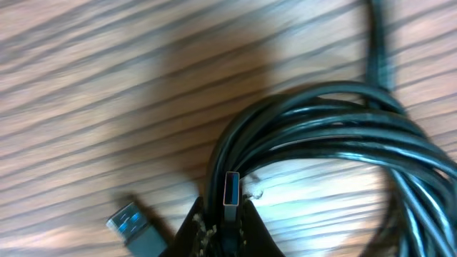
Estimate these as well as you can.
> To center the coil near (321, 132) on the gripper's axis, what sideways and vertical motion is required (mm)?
right by 34 mm; up by 34 mm
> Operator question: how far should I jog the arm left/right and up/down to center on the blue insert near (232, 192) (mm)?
right by 2 mm; up by 20 mm
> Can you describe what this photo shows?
A bundled dark cable lies on a surface with a striped wood-grain look, with one of its plugs showing near the bottom. Dark gripper parts reach in at the bottom edge, in front of the bundle. The picture is rather blurry in places.
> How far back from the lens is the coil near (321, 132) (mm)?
84 mm
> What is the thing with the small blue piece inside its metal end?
It is a USB plug.
